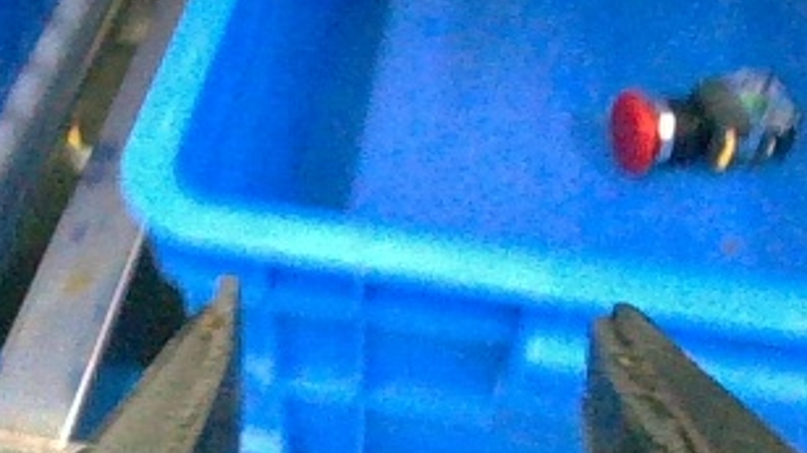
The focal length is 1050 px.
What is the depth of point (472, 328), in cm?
28.7
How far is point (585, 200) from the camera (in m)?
0.488
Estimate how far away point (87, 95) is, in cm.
59.2
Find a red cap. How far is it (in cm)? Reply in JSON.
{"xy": [635, 116], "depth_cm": 49.2}
